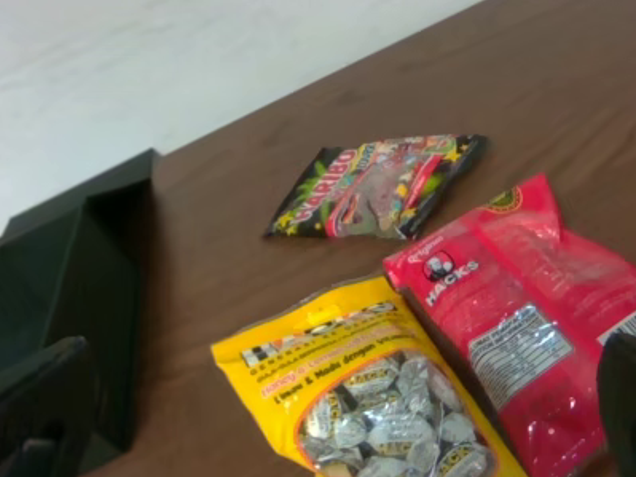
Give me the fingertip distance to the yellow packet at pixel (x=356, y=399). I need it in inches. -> approx 5.9 in
